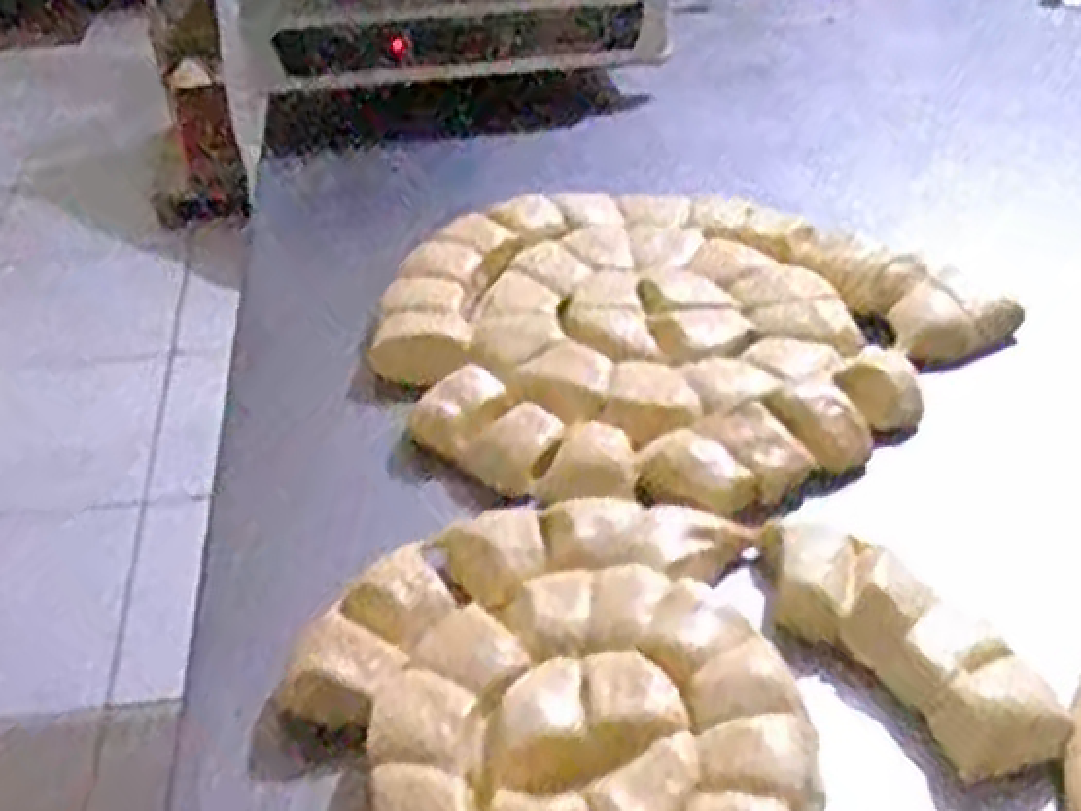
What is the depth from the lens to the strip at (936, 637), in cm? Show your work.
Edges: (768, 528), (1047, 764)
Physical span parallel to the image plane ~ 14.7 cm
Apparent span = sqrt((1047 - 768)**2 + (764 - 528)**2) = 365 px
Focal length ~ 1320 px
Distance = focal length * physical span / apparent span = 1320 * 14.7 / 365 = 53.2 cm
